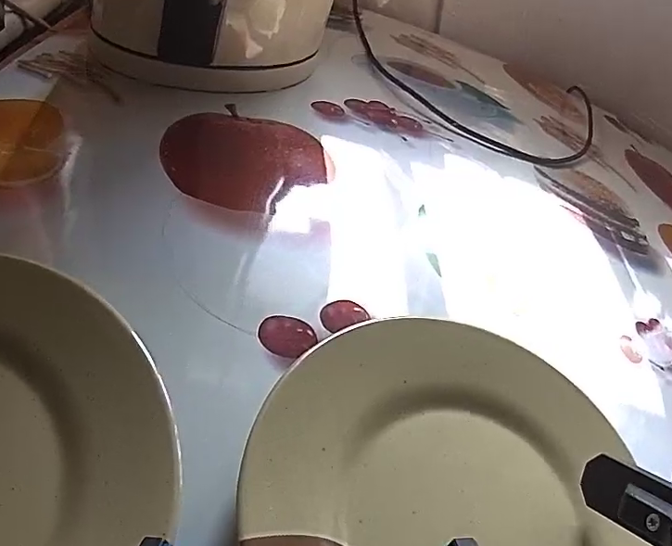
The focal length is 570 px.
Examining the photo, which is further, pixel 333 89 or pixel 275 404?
pixel 333 89

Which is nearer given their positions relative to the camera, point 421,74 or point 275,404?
point 275,404

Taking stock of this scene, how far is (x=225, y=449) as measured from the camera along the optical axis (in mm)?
159

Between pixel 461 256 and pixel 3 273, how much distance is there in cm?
18.9

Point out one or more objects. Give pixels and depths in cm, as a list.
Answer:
- counter (141, 248): 20.4 cm

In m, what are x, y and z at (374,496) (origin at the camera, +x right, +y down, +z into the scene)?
(0.012, 0.063, 0.153)

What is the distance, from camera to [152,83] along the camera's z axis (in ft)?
0.951

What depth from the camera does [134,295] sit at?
188mm

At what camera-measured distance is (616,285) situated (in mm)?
292

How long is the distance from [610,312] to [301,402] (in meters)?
0.192

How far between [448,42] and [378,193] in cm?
29.2

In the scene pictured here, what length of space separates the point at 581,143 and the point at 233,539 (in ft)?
1.342

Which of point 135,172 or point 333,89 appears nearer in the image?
point 135,172

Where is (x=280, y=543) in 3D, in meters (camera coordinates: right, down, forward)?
(-0.013, 0.065, 0.126)

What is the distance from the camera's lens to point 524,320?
0.794 ft

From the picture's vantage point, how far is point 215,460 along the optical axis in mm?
156

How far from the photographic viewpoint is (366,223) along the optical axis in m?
0.251

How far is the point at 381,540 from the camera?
0.143 m
